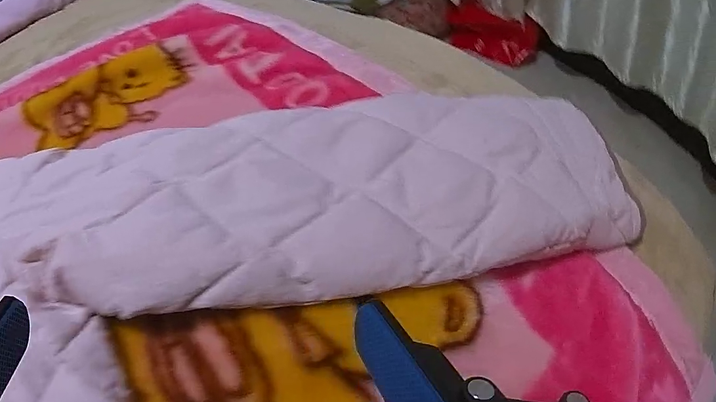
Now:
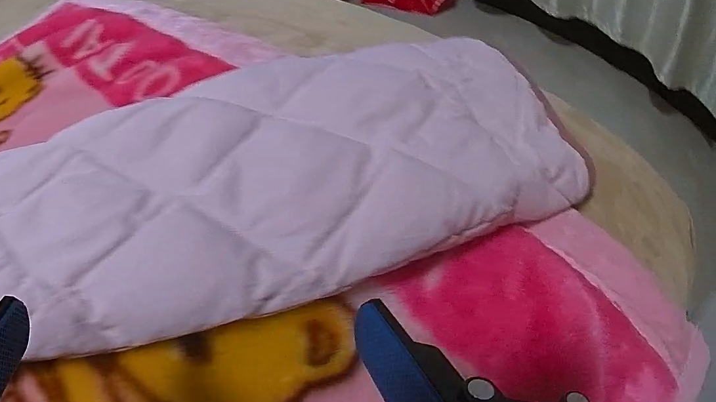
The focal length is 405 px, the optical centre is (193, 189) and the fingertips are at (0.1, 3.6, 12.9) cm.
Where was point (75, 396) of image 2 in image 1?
[259, 342]
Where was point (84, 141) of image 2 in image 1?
[262, 132]
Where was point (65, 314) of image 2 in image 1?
[271, 268]
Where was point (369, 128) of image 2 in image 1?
[494, 160]
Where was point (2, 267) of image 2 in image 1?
[200, 225]
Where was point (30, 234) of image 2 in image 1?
[224, 201]
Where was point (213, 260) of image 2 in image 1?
[393, 238]
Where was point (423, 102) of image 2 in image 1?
[532, 147]
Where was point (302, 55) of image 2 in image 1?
[432, 92]
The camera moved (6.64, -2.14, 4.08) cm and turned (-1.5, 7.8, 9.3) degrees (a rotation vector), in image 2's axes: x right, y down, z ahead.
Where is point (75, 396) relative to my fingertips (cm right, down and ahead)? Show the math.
In image 1: (259, 342)
Lens distortion: too large to triangulate
Depth ≈ 15.0 cm
Right of the camera ≈ -5.0 cm
Down from the camera ≈ 8.8 cm
From the fingertips = (right, down, depth) - fingertips = (-5.0, 8.8, 15.0) - (0.1, 3.6, 12.9) = (-5.1, 5.2, 2.1) cm
Is that point where the fingertips would close? no
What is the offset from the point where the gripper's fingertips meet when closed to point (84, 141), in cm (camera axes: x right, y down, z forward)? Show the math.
In image 1: (262, 132)
Lens distortion: small
Corrected for the turn = (262, 132) rotated by (1.5, -7.8, -9.3) degrees = (196, 116)
Disparity in x = 196 - 84 = 112 px
Pixels from centre = 196 - 193 = 3 px
Depth = (focal length · move right - pixels from centre · move ahead) / disparity = (405 · 6.64 - 3 · 4.08) / 112 = (2689.2 - 12.24) / 112 = 2676.96 / 112 = 23.9 cm
Right of the camera ≈ -6.6 cm
Down from the camera ≈ -2.9 cm
From the fingertips = (right, down, depth) - fingertips = (-6.6, -2.9, 23.9) - (0.1, 3.6, 12.9) = (-6.7, -6.5, 11.0) cm
Is that point where the fingertips would close? no
